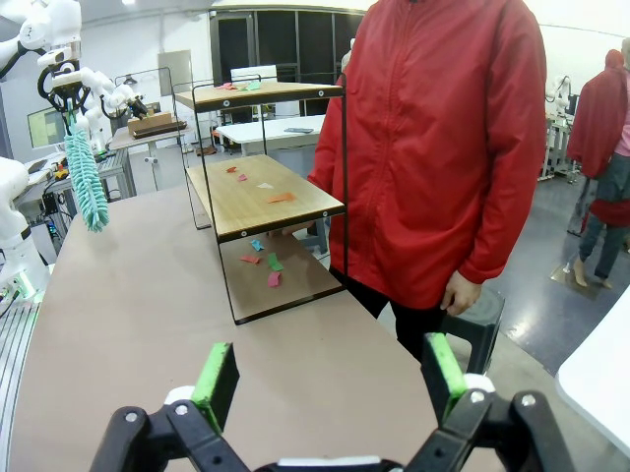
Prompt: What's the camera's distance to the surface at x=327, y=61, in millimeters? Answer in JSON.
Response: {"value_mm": 7022}

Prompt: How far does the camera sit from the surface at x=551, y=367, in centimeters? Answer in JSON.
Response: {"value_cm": 128.4}

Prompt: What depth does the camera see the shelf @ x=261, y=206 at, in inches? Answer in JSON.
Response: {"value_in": 21.8}

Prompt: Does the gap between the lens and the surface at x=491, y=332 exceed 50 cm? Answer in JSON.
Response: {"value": true}

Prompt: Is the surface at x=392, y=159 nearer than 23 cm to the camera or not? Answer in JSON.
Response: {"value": false}

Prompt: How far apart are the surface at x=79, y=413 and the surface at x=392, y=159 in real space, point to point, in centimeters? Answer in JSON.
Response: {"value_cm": 62.1}

